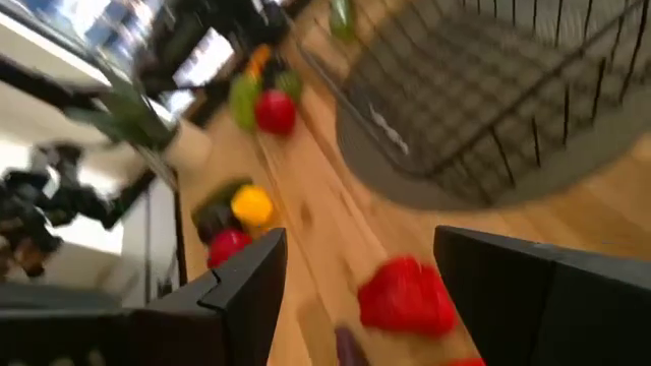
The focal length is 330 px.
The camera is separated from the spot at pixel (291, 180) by 47 centimeters.
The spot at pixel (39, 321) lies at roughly 3 centimeters from the camera.
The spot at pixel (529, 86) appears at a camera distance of 32 centimeters.
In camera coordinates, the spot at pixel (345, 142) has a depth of 44 centimeters.
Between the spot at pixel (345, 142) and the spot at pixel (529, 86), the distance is 22 centimeters.
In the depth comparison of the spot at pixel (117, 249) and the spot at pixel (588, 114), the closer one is the spot at pixel (588, 114).
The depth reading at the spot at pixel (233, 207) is 47 centimeters.
